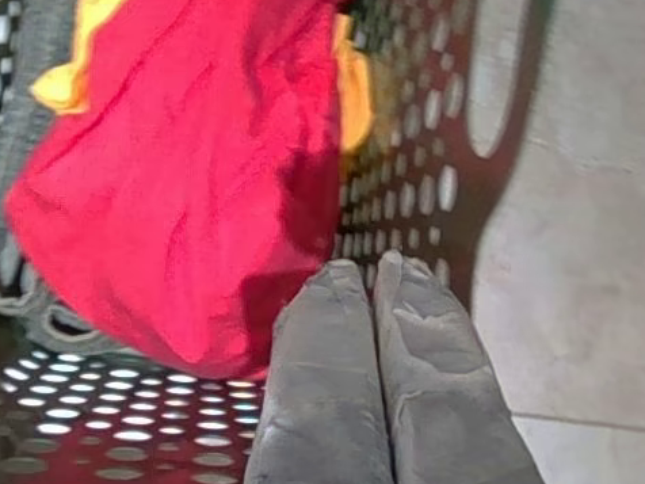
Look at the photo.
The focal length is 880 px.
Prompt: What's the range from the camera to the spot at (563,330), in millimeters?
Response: About 692 mm.

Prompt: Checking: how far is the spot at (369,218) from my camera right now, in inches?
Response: Roughly 20 in from the viewpoint.

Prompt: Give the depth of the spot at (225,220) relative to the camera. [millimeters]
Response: Somewhere near 467 mm.

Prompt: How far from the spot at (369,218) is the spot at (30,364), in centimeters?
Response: Close to 23 cm.

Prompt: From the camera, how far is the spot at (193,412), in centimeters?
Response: Roughly 49 cm.

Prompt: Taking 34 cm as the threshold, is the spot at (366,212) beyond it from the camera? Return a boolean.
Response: true

